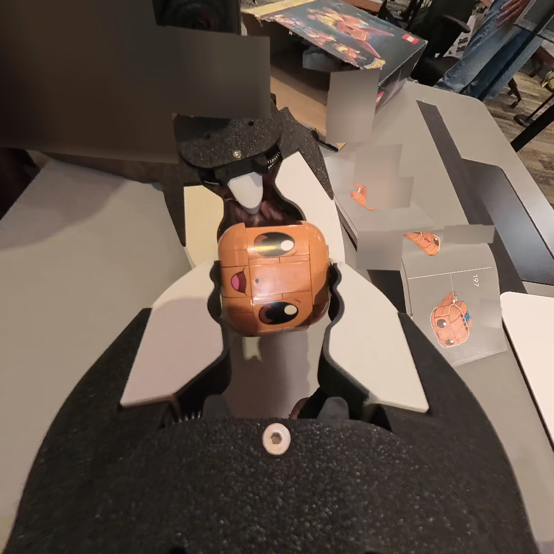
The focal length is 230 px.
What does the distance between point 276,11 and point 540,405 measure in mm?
660

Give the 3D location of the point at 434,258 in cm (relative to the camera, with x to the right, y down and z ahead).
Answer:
(16.1, -1.9, 23.8)

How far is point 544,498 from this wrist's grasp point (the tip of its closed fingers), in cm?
30.9

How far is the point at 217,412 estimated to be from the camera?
0.188ft

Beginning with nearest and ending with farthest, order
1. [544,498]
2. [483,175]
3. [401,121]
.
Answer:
[544,498] < [483,175] < [401,121]

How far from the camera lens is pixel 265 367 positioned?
0.688 feet

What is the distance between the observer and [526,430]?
8.80 inches

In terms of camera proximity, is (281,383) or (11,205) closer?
(281,383)

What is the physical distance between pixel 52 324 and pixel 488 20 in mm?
2367

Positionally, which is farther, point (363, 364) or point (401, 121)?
point (401, 121)

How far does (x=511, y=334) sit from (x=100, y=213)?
481 mm

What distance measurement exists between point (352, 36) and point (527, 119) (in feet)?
12.314

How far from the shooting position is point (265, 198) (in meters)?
0.198

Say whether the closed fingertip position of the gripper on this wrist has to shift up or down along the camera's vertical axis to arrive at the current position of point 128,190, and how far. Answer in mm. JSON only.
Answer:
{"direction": "up", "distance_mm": 92}

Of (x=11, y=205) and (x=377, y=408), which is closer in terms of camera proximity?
(x=377, y=408)

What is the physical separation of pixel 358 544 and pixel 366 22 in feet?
2.317

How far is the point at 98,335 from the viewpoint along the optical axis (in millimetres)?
198

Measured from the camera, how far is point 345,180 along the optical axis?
34.3 centimetres

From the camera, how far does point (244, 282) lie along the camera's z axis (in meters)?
0.120

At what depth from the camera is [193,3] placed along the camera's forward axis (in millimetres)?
91

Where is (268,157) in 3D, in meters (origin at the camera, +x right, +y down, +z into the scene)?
(-0.006, -0.085, 0.164)

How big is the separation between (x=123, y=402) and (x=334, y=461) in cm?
5.3

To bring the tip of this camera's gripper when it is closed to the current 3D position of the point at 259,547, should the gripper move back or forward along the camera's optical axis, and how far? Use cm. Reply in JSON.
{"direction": "back", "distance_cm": 10.7}

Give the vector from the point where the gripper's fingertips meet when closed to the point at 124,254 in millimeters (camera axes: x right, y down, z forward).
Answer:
(-154, -14, 91)

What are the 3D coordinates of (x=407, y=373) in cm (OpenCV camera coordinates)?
(3.8, 2.8, 6.8)

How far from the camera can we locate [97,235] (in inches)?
9.45

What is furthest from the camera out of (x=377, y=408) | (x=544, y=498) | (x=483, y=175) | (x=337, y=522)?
(x=483, y=175)
